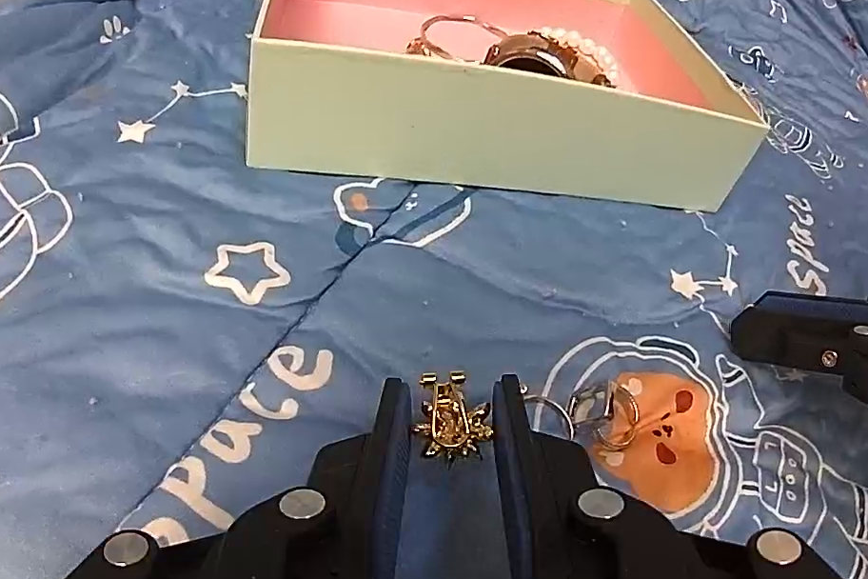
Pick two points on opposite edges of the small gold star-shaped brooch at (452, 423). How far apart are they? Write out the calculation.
Actual span ≈ 1.9 cm
Edges: (450, 373), (454, 459)
Span in pixels = √((454 − 450)² + (459 − 373)²) = 86 px
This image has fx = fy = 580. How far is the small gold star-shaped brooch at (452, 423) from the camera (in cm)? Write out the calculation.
Depth = focal length × actual span ÷ span in pixels = 580 × 1.9 ÷ 86 = 12.8 cm
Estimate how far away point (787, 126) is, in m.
0.335
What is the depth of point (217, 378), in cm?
12.9
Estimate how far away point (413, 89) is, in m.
0.178
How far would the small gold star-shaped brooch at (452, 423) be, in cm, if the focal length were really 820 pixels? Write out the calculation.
Depth = focal length × actual span ÷ span in pixels = 820 × 1.9 ÷ 86 = 18.1 cm
